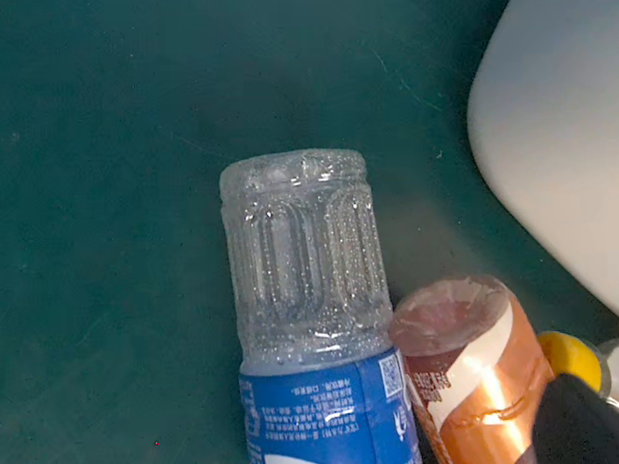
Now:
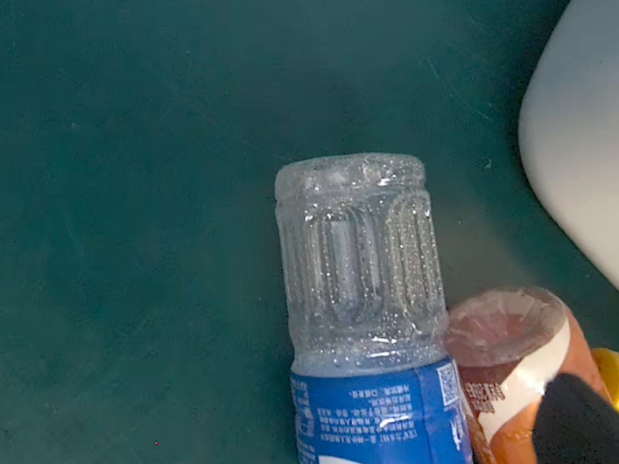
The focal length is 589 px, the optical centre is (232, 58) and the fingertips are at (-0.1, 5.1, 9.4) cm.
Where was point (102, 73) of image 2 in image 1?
[42, 81]
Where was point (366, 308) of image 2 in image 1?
[307, 304]
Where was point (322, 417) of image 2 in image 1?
[266, 415]
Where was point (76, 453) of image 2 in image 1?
out of view
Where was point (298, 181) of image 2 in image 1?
[240, 181]
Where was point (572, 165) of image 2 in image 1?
[522, 150]
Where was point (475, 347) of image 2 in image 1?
[424, 336]
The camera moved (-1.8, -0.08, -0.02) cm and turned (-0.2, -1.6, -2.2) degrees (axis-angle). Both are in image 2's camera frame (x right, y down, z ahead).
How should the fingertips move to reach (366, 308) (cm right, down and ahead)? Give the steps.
Match in image 1: (307, 304)
Lens distortion: small
Without the rotation = (307, 304) rotated by (0.2, 1.6, 2.2) degrees = (314, 306)
Shift in x = 314 - 366 = -52 px
Pixels from centre = 314 - 232 = 82 px
Depth = (focal length * move right - pixels from centre * move ahead) / shift = (589 * (-1.8) - 82 * (-0.02)) / (-52) = (-1060.2 - (-1.64)) / (-52) = -1058.56 / (-52) = 20.4 cm
Right of the camera ≈ 4.7 cm
Down from the camera ≈ 8.0 cm
From the fingertips = (right, down, depth) - fingertips = (4.7, 8.0, 20.4) - (-0.1, 5.1, 9.4) = (4.8, 2.9, 11.0) cm
Between the fingers? no
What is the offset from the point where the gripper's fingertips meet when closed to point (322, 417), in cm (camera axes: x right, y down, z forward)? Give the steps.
Match in image 1: (266, 415)
Lens distortion: small
Without the rotation = (266, 415) rotated by (0.2, 1.6, 2.2) degrees = (269, 414)
Shift in x = 269 - 322 = -53 px
Pixels from centre = 269 - 232 = 37 px
Depth = (focal length * move right - pixels from centre * move ahead) / shift = (589 * (-1.8) - 37 * (-0.02)) / (-53) = (-1060.2 - (-0.74)) / (-53) = -1059.46 / (-53) = 20.0 cm
Right of the camera ≈ 3.1 cm
Down from the camera ≈ 11.3 cm
From the fingertips = (right, down, depth) - fingertips = (3.1, 11.3, 20.0) - (-0.1, 5.1, 9.4) = (3.2, 6.2, 10.6) cm
Between the fingers? no
